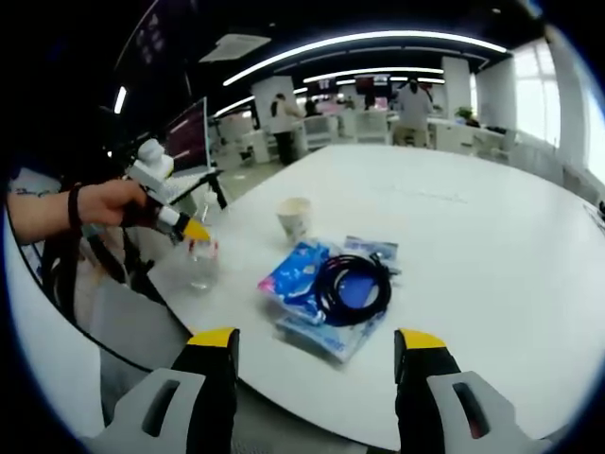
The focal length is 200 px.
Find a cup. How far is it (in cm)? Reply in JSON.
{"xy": [294, 218], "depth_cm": 35.7}
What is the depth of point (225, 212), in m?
0.627
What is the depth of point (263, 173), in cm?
320.3
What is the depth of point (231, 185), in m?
3.074
